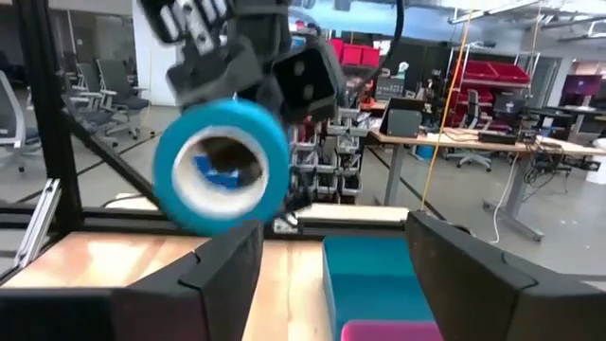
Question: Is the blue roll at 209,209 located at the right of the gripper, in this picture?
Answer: no

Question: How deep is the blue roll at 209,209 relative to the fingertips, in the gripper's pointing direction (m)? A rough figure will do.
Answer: 0.03 m

